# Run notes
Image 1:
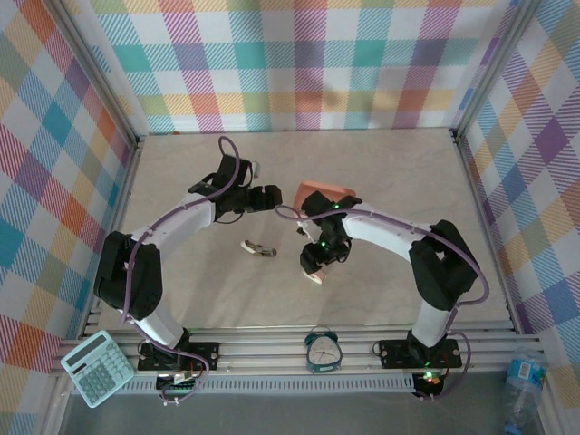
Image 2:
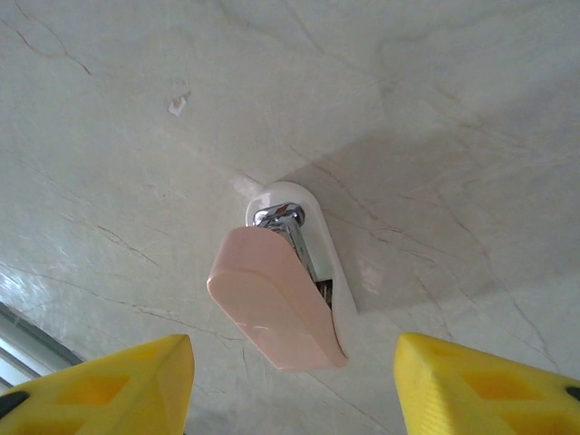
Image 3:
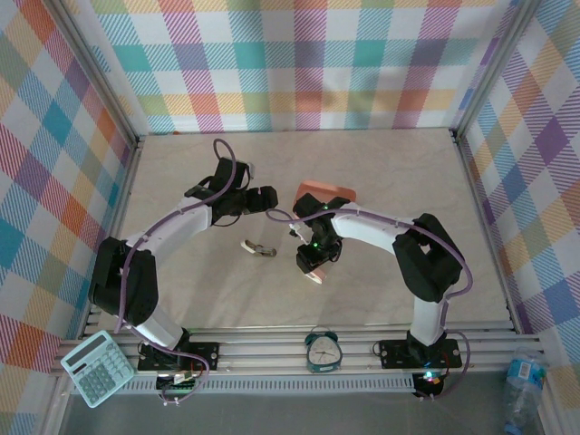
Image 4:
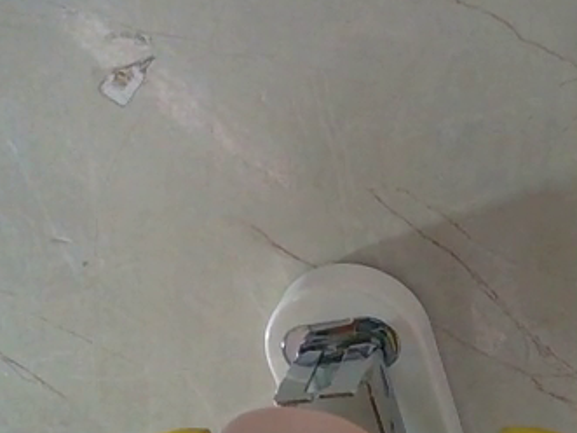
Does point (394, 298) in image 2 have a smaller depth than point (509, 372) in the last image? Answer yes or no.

no

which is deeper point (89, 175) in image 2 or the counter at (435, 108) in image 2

point (89, 175) in image 2

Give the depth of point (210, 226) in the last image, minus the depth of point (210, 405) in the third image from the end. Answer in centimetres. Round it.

-7

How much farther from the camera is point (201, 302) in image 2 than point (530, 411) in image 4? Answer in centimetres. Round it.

5

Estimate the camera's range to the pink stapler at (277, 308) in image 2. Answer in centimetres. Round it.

10

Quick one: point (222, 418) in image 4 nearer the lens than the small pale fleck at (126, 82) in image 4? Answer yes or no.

no

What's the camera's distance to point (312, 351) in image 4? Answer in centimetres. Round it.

11

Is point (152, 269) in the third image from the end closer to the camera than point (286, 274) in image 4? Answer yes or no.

no

